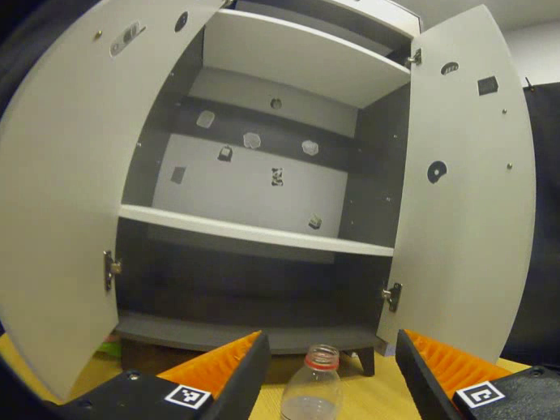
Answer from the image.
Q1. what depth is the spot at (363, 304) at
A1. I'd estimate 48.6 cm.

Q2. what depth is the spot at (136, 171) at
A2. I'd estimate 37.9 cm.

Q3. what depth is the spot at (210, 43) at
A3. I'd estimate 48.0 cm.

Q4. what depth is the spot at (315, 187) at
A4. I'd estimate 68.9 cm.

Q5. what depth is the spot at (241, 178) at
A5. I'd estimate 64.2 cm.

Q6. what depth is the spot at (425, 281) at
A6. I'd estimate 34.3 cm.

